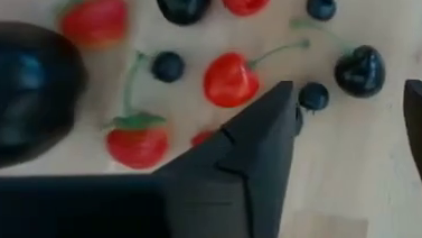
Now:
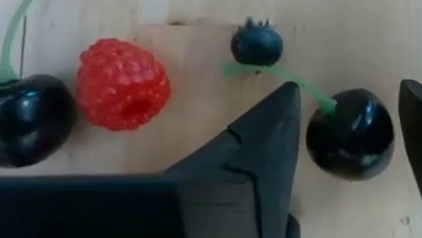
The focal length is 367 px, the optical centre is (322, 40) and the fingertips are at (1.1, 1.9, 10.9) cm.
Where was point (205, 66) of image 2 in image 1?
out of view
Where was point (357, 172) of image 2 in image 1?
[359, 92]
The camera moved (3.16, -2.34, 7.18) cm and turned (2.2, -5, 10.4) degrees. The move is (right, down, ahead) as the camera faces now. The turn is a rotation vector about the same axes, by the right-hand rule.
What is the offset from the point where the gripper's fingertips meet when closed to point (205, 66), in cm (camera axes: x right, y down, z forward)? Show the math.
Match in image 1: out of view, so can't triangulate
Depth: about 11.4 cm
Right of the camera = (x - centre x) * depth / focal length = (205 - 322) * 11.4 / 367 = -3.6 cm
Down from the camera = (y - centre y) * depth / focal length = (66 - 40) * 11.4 / 367 = 0.8 cm
From the fingertips = (right, down, depth) - fingertips = (-3.6, 0.8, 11.4) - (1.1, 1.9, 10.9) = (-4.7, -1.1, 0.5) cm
Would closing now pinch that exact spot? maybe
